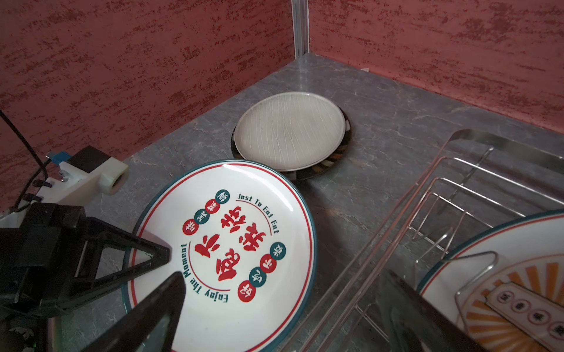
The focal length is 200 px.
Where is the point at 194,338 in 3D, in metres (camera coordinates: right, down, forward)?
(-0.075, 0.141, 0.177)

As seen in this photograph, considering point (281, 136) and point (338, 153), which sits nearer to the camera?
point (338, 153)

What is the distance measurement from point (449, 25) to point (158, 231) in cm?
56.9

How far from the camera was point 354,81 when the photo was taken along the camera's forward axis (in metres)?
0.489

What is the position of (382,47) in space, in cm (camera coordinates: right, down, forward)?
(25.1, -27.8, 47.6)

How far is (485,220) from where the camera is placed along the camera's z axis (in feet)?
0.833

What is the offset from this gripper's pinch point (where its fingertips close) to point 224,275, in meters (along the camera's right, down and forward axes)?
(-0.057, 0.054, 0.118)

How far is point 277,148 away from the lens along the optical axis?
0.363 metres

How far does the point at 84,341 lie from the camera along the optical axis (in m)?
0.238

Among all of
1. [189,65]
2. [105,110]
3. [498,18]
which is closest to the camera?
[498,18]

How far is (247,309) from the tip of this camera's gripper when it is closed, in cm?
13.0

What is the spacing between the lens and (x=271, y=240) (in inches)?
9.04

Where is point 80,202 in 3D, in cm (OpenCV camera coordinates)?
(-20.2, 3.0, 20.1)

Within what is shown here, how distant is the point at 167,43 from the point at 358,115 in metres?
0.434

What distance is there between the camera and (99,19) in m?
0.349

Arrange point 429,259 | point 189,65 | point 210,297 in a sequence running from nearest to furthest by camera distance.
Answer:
point 210,297 < point 429,259 < point 189,65

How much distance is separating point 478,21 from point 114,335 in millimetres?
554

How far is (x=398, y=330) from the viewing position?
0.078m

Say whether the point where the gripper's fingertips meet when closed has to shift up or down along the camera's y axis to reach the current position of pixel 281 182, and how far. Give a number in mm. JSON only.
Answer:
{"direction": "up", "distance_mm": 37}

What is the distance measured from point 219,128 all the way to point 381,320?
1.375ft

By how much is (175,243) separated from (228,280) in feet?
0.239

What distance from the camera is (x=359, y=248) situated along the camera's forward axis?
0.843 feet

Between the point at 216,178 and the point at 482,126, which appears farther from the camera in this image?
the point at 482,126

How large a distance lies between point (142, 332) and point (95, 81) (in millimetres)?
492

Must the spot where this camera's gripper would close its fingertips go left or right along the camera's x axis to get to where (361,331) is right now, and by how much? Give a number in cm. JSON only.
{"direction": "right", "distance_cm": 8.8}

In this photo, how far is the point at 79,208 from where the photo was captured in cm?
16.7

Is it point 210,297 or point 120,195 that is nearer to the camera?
point 210,297
